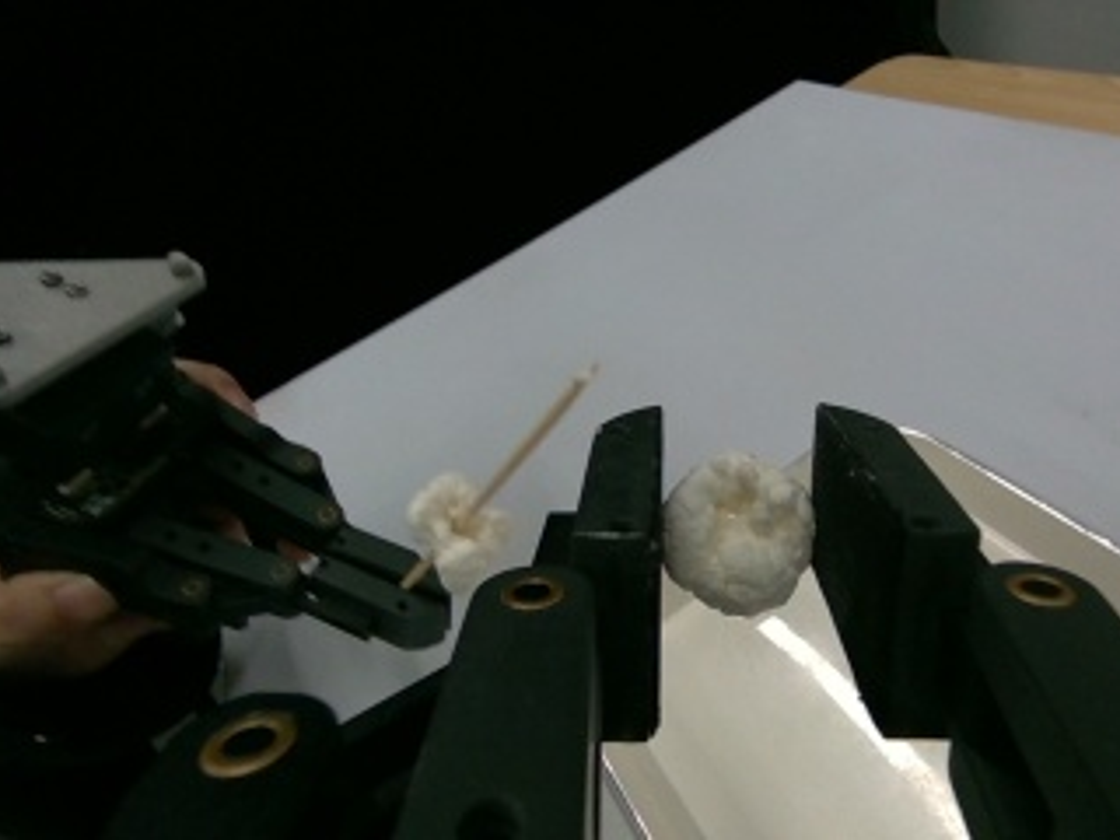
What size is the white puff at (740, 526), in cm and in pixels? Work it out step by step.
Physical size ≈ 1.7 cm
Opposite edges: (703, 601), (771, 466)
Size in the image = √((771 − 703)² + (601 − 466)²) = 151 px
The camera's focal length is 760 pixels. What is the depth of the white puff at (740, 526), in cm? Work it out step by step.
Depth = focal length × physical size / size in the image = 760 × 1.7 / 151 = 8.6 cm
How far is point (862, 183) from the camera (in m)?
0.444
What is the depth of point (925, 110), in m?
0.486
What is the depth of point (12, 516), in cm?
20.8
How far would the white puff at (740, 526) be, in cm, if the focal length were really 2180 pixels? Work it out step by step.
Depth = focal length × physical size / size in the image = 2180 × 1.7 / 151 = 24.5 cm
